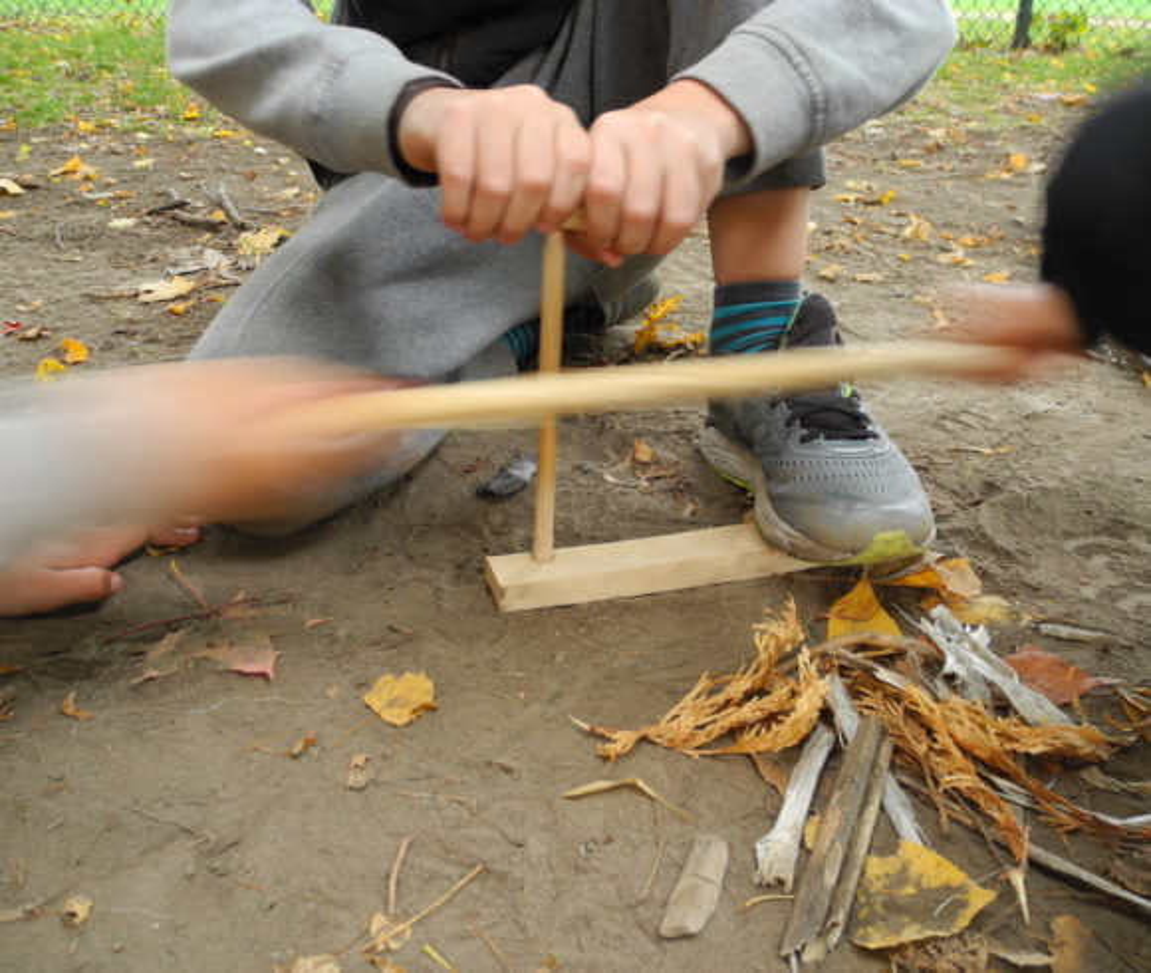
1. I'm curious how wide the wooden bow stick near column 638, row 384 is.
1) 2.2 cm
2) 1.1 cm
3) 0.6 cm
1
2. How far off is the blue striped sock near column 753, row 316 from the wooden bow stick near column 638, row 384?
1) 115.1 cm
2) 60.5 cm
3) 31.8 cm
4) 219.1 cm
3
3. The vertical wooden dowel near column 548, row 366 is how far from the gray sneaker near column 820, row 467?
1) 20.5 cm
2) 58.3 cm
3) 34.6 cm
4) 98.3 cm
1
4. Would a ruler show the gray sneaker near column 820, row 467 as wider than 20 cm?
1) No
2) Yes
1
